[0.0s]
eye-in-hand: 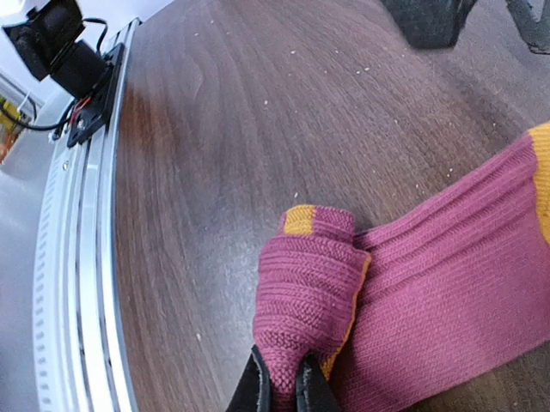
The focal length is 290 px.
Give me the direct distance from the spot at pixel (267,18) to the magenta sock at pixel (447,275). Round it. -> My estimate is 24 cm.
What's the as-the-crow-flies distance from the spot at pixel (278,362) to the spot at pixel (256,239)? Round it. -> Looks like 7 cm.
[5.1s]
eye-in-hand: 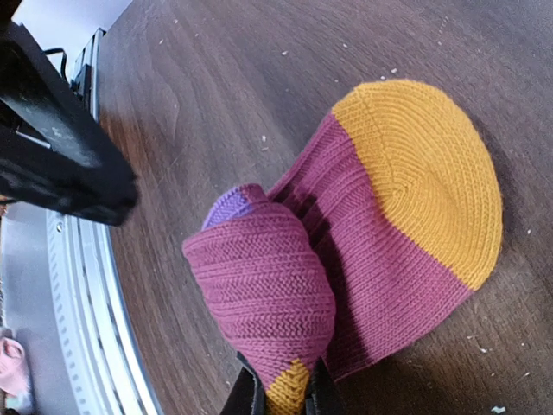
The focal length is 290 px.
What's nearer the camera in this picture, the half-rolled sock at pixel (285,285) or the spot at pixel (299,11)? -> I'd say the half-rolled sock at pixel (285,285).
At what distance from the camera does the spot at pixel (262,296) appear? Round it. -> Around 7 cm.
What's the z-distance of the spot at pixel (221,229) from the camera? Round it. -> I'd estimate 8 cm.
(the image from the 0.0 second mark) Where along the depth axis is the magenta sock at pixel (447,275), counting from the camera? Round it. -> 9 cm or so.
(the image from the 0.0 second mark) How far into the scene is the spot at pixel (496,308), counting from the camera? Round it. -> About 8 cm.
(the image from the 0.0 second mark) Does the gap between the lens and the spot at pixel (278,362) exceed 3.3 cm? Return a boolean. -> True
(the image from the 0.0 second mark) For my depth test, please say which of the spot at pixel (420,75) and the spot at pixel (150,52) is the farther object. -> My answer is the spot at pixel (150,52).
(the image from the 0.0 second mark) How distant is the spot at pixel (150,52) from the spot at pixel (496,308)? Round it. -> I get 38 cm.
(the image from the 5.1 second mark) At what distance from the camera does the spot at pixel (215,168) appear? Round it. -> Maybe 14 cm.
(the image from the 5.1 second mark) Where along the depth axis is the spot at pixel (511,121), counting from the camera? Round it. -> About 8 cm from the camera.
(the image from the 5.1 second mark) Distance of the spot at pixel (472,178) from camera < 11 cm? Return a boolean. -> True
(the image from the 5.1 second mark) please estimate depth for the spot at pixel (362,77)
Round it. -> That's 11 cm.
